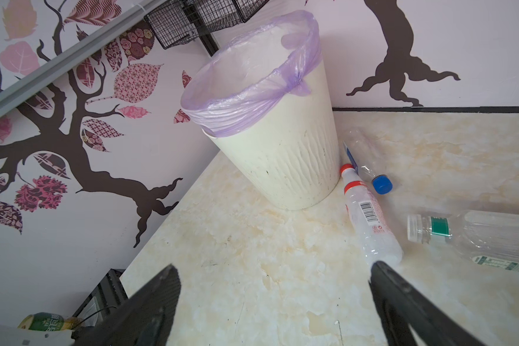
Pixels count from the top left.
Question: If you numbered the pale lilac bag liner at (226, 116) and the white red-capped bottle at (381, 247) from left to right, which would get number 1: the pale lilac bag liner at (226, 116) or the white red-capped bottle at (381, 247)?
A: the pale lilac bag liner
B: the white red-capped bottle
Answer: A

Question: To switch this shot from landscape to portrait, suppose you rotate it a quarter turn to the left, counterclockwise. Would the blue-capped bottle at (361, 150) then sit above or below the pale lilac bag liner at (226, 116)?
A: above
B: below
Answer: A

Question: Treated as a south-up map, would the pale lilac bag liner at (226, 116) lie to the north of the white red-capped bottle at (381, 247)?
A: yes
B: no
Answer: B

Question: Imagine walking toward the camera from a point far beyond both objects along its line of sight. Which would you reach second, the pale lilac bag liner at (226, 116) or the blue-capped bottle at (361, 150)?
A: the blue-capped bottle
B: the pale lilac bag liner
Answer: B

Question: If every pixel's y were replaced by height minus y, which side would the blue-capped bottle at (361, 150) land on, left or right?
A: left
B: right
Answer: B

